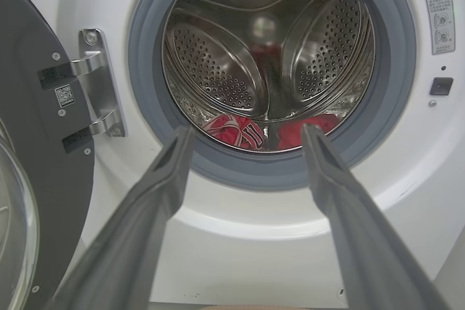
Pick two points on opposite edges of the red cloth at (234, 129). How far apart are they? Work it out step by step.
Real size ~ 12.5 cm
Edge pixels: (207, 122), (264, 138)
Size in pixels = sqrt((264 - 207)**2 + (138 - 122)**2) = 59 px
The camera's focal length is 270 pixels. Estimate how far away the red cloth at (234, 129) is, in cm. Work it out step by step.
Distance from the camera = focal length * real size / size in pixels = 270 * 12.5 / 59 = 57.2 cm
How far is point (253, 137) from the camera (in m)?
0.585
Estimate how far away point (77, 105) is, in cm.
29.5
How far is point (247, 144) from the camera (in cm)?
56.5
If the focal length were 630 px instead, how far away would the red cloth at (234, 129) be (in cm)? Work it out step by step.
Distance from the camera = focal length * real size / size in pixels = 630 * 12.5 / 59 = 133.5 cm
